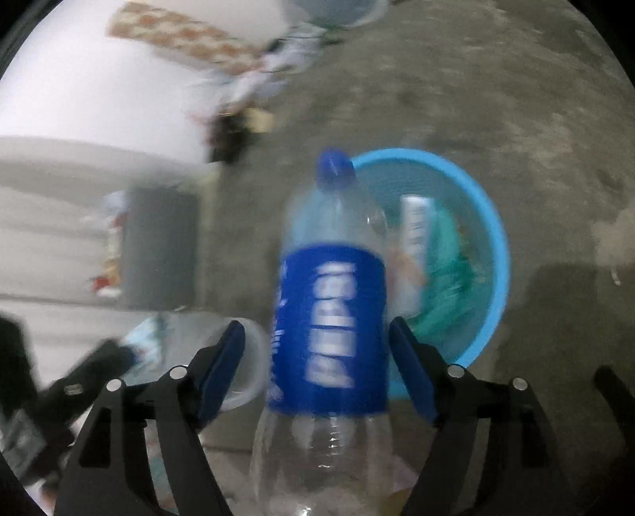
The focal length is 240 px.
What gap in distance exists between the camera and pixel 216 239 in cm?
96.4

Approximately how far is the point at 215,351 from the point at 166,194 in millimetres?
1169

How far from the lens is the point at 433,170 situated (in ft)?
0.63

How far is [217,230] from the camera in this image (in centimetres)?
96.4

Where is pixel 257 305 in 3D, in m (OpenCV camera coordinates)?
(-0.177, 0.129, 0.727)

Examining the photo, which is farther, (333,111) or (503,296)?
(333,111)

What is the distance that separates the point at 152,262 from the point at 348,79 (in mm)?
1040

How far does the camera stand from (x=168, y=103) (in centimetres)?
82.2

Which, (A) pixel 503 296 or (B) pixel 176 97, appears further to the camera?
(B) pixel 176 97

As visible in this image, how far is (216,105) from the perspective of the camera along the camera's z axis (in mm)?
870

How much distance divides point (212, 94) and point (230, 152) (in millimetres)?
347

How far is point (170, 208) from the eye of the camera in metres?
1.00

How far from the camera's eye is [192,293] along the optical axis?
1.07 metres

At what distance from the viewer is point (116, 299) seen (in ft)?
3.09

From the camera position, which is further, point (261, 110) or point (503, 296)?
point (261, 110)

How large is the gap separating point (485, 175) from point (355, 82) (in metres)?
0.43

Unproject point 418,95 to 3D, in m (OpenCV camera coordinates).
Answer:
(0.223, -0.362, 0.402)
